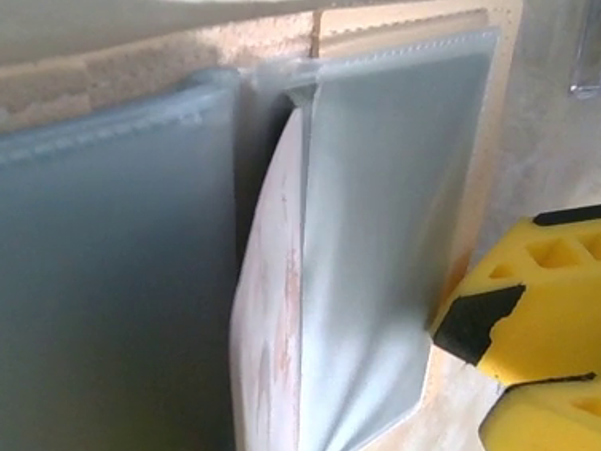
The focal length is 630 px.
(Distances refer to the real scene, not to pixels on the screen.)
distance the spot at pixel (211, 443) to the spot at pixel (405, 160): 2.6 inches.
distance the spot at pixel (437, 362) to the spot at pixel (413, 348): 1.2 inches.
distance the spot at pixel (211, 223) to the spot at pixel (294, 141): 0.8 inches.
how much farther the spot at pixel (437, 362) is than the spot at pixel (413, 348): 1.0 inches.
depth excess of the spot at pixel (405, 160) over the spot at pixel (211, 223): 1.7 inches.
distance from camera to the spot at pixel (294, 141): 3.7 inches.
